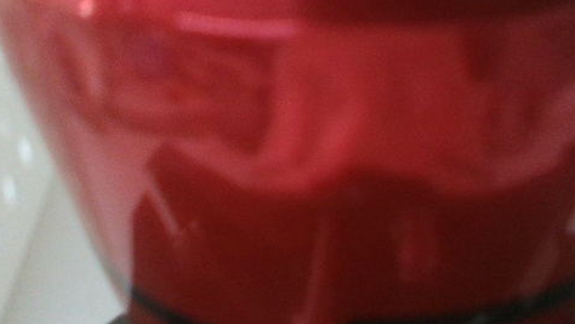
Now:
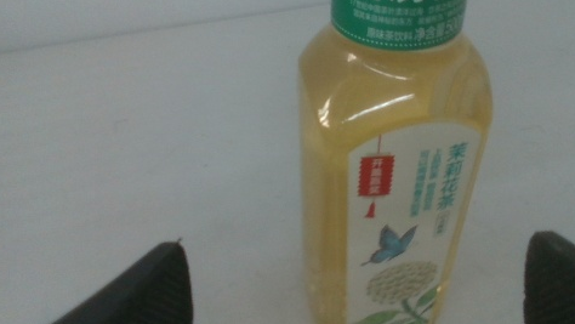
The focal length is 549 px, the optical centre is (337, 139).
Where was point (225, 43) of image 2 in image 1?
out of view
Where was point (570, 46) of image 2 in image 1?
out of view
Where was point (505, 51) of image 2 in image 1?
out of view
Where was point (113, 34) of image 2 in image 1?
out of view
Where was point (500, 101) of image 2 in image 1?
out of view
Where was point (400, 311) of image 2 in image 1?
out of view
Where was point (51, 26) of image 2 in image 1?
out of view
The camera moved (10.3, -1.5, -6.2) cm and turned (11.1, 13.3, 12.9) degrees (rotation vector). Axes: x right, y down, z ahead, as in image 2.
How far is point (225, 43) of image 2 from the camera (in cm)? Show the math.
Match in image 1: out of view, so can't triangulate
Depth by eye ≈ 45.1 cm
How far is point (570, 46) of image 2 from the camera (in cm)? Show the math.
Match in image 1: out of view, so can't triangulate
Depth by eye ≈ 45.2 cm
